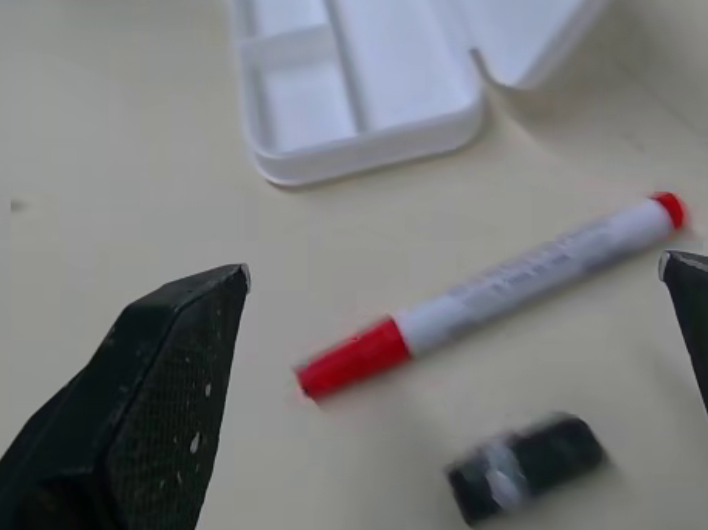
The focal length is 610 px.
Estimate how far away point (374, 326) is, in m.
0.18
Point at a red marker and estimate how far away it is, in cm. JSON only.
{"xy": [428, 325], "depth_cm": 18.0}
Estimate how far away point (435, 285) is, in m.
0.20
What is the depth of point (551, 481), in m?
0.15
